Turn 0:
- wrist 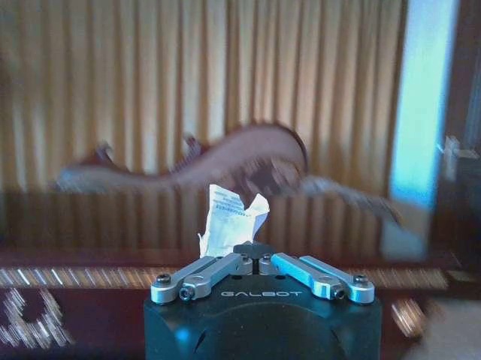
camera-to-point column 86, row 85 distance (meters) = 2.35
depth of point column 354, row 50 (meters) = 2.49
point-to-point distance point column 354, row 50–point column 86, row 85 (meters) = 2.24
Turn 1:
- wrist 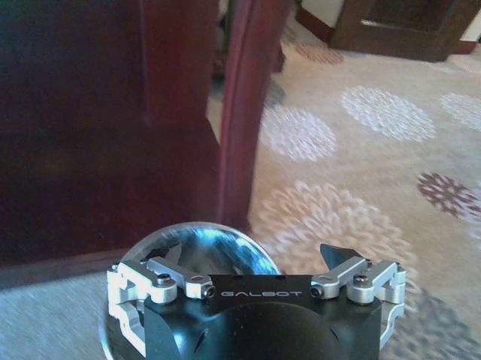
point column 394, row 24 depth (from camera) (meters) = 1.57
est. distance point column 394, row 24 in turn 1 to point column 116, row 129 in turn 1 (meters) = 1.58
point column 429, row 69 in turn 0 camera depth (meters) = 1.85
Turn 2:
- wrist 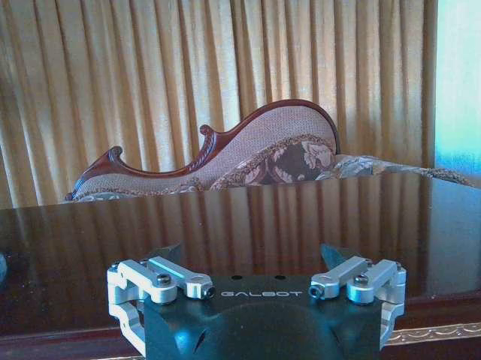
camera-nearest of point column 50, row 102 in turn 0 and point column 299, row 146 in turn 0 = point column 299, row 146 in turn 0
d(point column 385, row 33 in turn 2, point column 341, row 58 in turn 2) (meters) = 0.38
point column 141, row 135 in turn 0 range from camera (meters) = 2.44
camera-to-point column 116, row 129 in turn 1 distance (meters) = 0.78
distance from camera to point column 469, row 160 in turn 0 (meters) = 1.68
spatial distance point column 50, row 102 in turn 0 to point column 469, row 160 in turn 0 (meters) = 2.96
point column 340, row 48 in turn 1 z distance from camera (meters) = 1.63
